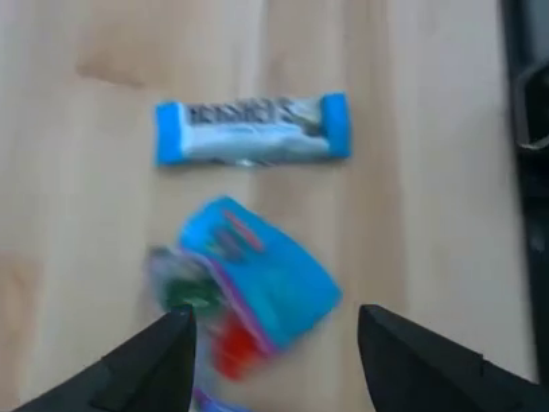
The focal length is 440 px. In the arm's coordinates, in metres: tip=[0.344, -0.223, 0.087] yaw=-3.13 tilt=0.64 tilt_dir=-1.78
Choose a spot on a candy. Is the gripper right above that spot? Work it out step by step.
Candy: at (256, 280)
Where the gripper would land: (234, 341)
Offset right in the image ≈ 0.009 m
Offset up in the image ≈ 0.025 m
Image right, in the arm's axes = (cos(yaw), sin(yaw)) = (cos(-3.13), sin(-3.13)) = (-1.000, -0.012)
Image up, in the arm's axes = (-sin(yaw), cos(yaw)) = (0.012, -1.000)
Move = offset right × image right + offset up × image up = 0.009 × (-1.000, -0.012) + 0.025 × (0.012, -1.000) = (-0.009, -0.025) m
Goal = tip + move = (0.344, -0.223) + (-0.009, -0.025) = (0.335, -0.248) m
Distance to move = √((-0.009)² + (-0.025)²) = 0.027 m
Lined up (within 0.02 m)? 0.027 ≥ 0.02, so no
